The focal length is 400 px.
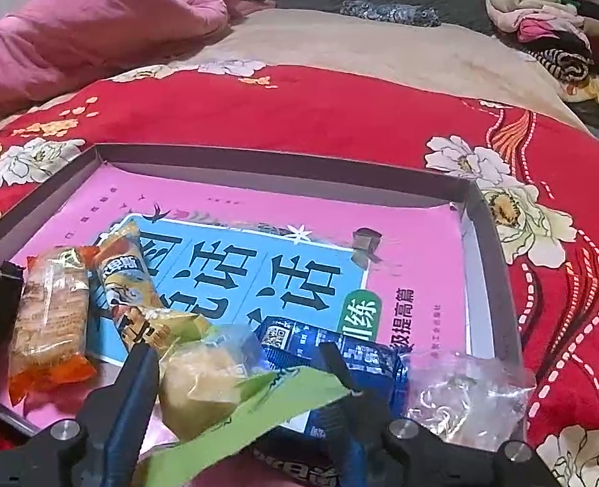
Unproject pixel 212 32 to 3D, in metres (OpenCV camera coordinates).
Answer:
(-0.214, -0.563, 0.936)

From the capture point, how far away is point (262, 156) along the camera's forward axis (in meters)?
0.281

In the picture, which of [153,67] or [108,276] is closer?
[108,276]

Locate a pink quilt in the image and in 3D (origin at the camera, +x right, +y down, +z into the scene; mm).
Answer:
(61,42), at (-426, -381, 575)

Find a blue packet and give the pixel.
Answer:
[373, 368]

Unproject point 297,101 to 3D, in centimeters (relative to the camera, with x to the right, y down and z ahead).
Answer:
(0.1, -16.8, 45.6)

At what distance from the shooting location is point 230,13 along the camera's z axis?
1255mm

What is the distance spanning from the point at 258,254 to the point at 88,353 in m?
0.111

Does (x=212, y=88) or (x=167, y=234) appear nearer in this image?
(x=167, y=234)

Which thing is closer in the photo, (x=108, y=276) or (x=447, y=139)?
(x=108, y=276)

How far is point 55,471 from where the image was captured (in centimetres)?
5.4

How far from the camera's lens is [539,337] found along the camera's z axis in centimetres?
16.8

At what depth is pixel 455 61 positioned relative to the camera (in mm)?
786

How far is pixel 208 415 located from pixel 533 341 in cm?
15.5

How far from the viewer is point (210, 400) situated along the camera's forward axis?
0.107 m

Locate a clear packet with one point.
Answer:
[470,393]

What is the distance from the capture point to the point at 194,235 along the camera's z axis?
246 millimetres

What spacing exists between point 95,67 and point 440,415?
0.818 m

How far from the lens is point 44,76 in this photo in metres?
0.577

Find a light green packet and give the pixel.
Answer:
[243, 413]
